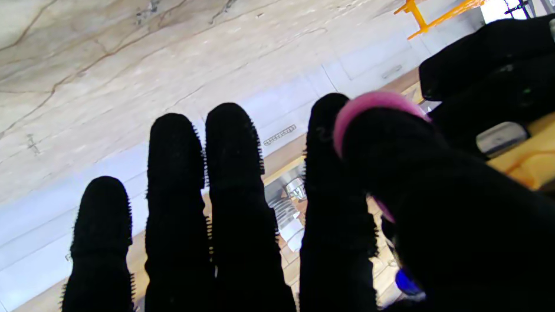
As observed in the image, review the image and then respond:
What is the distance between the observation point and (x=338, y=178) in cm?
11.5

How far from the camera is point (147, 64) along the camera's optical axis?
0.661ft

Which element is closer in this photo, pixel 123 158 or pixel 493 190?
pixel 493 190

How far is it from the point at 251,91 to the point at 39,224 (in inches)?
13.57

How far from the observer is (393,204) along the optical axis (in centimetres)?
7.0

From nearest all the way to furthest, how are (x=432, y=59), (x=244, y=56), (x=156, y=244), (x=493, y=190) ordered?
(x=493, y=190)
(x=156, y=244)
(x=432, y=59)
(x=244, y=56)

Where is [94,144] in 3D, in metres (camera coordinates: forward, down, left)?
(0.317, -0.012, 0.190)

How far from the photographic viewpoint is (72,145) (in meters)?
0.280

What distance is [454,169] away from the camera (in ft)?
0.213

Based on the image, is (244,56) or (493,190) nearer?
(493,190)

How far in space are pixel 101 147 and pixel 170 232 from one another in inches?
11.50

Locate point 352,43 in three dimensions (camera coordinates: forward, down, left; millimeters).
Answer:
(588, -198, -130)

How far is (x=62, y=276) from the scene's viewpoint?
0.384m

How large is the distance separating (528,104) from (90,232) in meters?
0.161

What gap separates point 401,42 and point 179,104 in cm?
69.1

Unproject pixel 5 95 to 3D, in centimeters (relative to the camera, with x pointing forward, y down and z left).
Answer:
(14.5, -3.0, 13.4)

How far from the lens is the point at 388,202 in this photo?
7.2 cm

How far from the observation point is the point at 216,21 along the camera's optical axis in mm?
198

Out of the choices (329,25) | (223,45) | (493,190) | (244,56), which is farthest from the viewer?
(329,25)

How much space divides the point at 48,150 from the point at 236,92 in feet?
0.817

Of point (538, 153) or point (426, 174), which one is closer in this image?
point (426, 174)

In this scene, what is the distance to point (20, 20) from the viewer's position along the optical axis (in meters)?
0.108

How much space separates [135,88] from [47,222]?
283 mm
